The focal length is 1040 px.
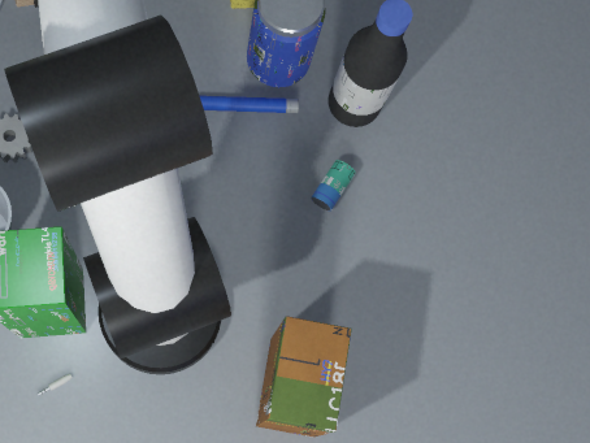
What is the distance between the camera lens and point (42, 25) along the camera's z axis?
0.702m

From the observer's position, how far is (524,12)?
120.8 centimetres

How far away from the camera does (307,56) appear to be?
1.088 m

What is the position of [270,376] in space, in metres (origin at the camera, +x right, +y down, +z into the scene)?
(-0.023, 0.145, 0.978)

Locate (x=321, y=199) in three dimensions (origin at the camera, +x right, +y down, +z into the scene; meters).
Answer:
(0.028, -0.023, 1.104)

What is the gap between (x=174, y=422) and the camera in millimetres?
1059

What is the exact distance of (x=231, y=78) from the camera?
115.2cm

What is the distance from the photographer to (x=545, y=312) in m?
1.127

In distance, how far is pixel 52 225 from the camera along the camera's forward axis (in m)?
1.093

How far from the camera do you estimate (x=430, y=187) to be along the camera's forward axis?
1.147 meters

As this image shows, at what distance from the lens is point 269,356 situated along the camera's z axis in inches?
41.41
